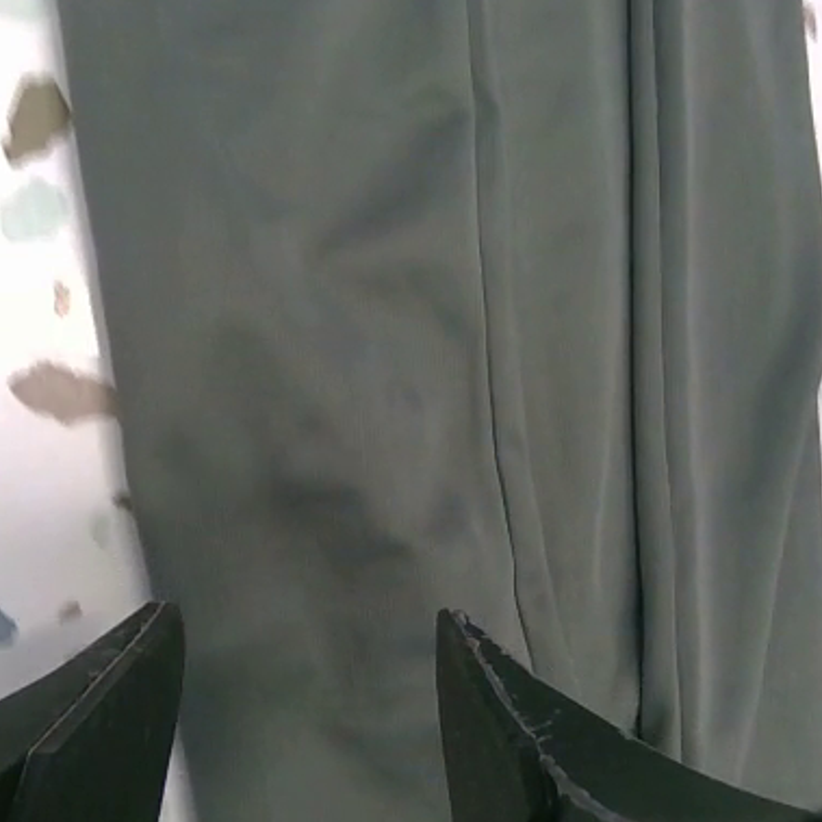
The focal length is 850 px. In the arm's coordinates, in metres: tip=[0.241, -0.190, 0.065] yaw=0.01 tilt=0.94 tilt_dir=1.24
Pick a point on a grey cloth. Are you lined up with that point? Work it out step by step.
Grey cloth: at (458, 235)
Where the gripper would land if it went straight down: (222, 596)
Gap right in the image ≈ 0.061 m
Gap up in the image ≈ 0.090 m
Image right, in the arm's axes = (cos(yaw), sin(yaw)) = (cos(0.01), sin(0.01)) = (1.000, 0.010)
Image up, in the arm's axes = (-sin(yaw), cos(yaw)) = (-0.010, 1.000)
Move = gap right × image right + gap up × image up = 0.061 × (1.000, 0.010) + 0.090 × (-0.010, 1.000) = (0.060, 0.091) m
Target = tip + move = (0.241, -0.190) + (0.060, 0.091) = (0.301, -0.099) m
Distance to move = √(0.060² + 0.091²) = 0.109 m
Lined up (within 0.02 m)? 0.109 ≥ 0.02, so no
